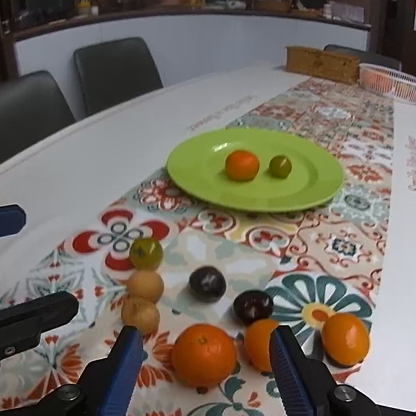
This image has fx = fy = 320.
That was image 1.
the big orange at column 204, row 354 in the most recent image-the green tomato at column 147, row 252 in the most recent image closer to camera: the big orange
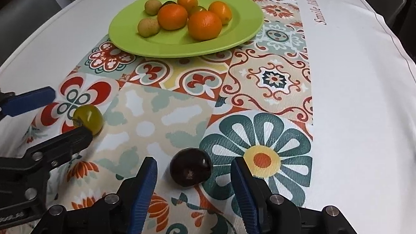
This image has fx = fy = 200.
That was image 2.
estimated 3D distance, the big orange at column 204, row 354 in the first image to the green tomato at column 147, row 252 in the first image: 10.7 cm
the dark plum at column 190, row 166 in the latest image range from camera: 12.0 cm
